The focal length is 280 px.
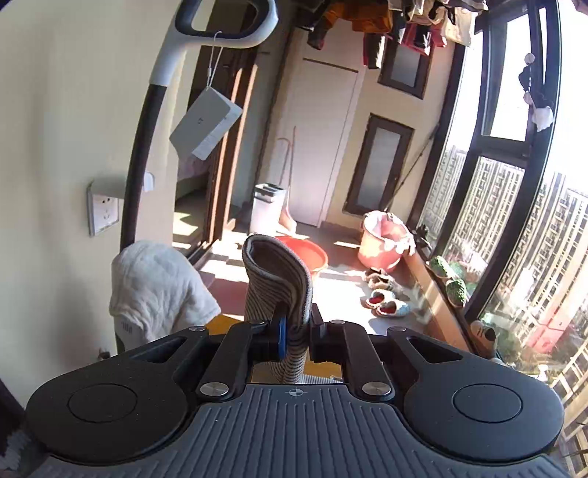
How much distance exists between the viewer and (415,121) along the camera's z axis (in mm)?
2161

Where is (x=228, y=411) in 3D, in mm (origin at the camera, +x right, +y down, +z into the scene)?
(-15, 38, 53)

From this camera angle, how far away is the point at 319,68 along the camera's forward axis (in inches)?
80.75

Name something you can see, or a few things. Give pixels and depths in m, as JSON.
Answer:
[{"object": "pink bucket", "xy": [382, 242], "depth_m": 1.949}, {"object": "white cloth", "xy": [158, 287], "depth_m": 0.378}, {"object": "upright vacuum cleaner", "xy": [146, 139], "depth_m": 0.335}]

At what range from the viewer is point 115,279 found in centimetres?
37.2

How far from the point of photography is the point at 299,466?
0.04 metres

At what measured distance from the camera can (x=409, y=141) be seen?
224.7cm

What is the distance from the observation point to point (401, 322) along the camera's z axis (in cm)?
153.3

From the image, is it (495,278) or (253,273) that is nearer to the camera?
(253,273)

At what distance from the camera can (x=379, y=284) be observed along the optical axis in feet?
5.78

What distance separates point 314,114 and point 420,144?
3.327 ft

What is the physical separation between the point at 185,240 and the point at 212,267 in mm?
358

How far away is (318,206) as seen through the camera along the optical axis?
100.52 inches

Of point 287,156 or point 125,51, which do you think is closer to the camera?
point 125,51

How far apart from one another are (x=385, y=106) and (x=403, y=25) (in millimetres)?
1352

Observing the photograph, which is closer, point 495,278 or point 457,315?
point 495,278

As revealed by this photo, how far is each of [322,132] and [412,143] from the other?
0.84 metres

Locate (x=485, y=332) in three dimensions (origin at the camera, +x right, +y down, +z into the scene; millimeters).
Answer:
(910, 430, 1028)
